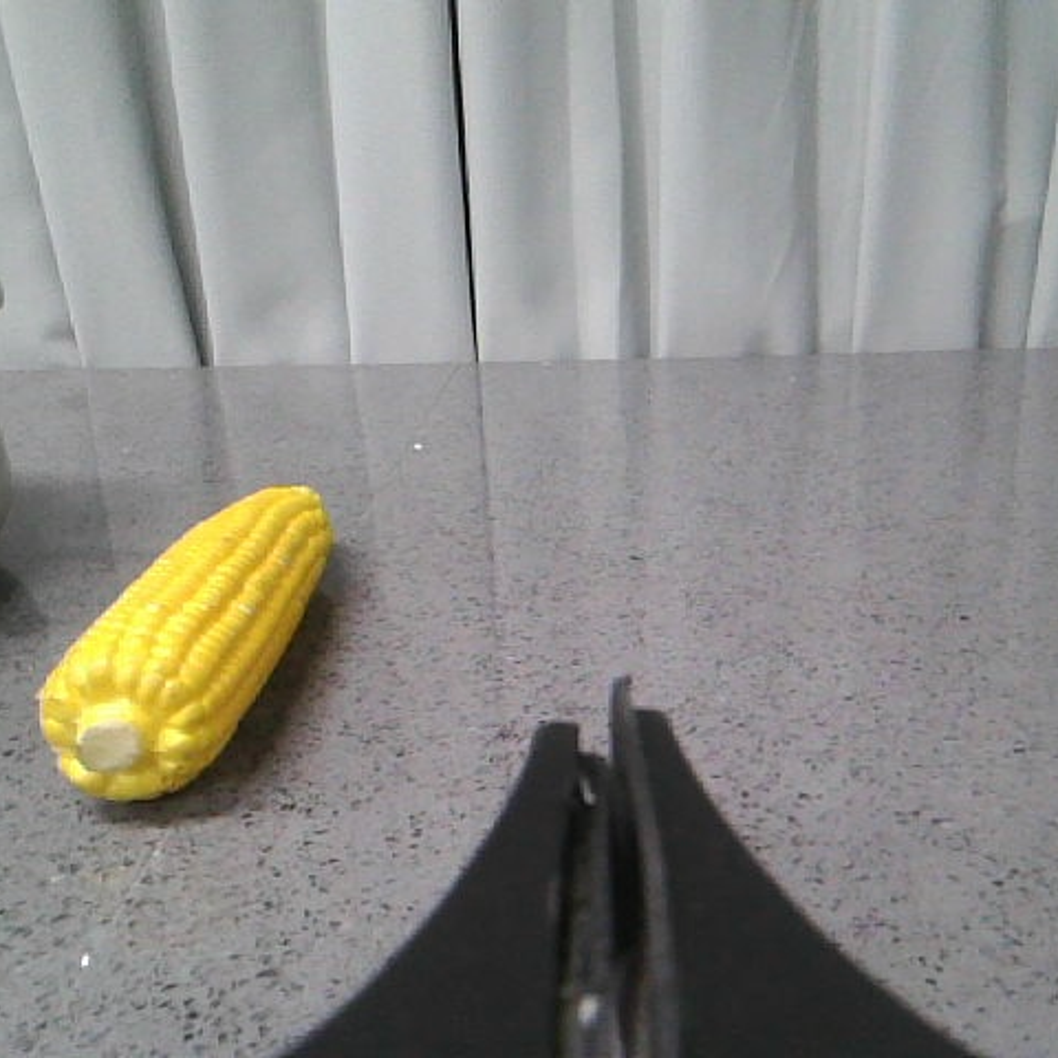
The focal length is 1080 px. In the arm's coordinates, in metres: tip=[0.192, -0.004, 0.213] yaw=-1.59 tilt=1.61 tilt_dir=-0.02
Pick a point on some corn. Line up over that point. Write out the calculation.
Corn: pixel (146, 695)
Where the gripper would land: below the image
Offset right in the image: about -0.120 m
Offset up in the image: about 0.143 m
Image right, in the arm's axes = (cos(yaw), sin(yaw)) = (cos(-1.59), sin(-1.59)) = (-0.019, -1.000)
Image up, in the arm's axes = (-sin(yaw), cos(yaw)) = (1.000, -0.019)
Move = offset right * image right + offset up * image up = -0.120 * (-0.019, -1.000) + 0.143 * (1.000, -0.019) = (0.145, 0.117) m
New position = tip + move = (0.192, -0.004) + (0.145, 0.117) = (0.337, 0.113) m
Distance to move = sqrt(0.145^2 + 0.117^2) = 0.186 m
Already lined up (within 0.02 m)? 0.186 >= 0.02, so no
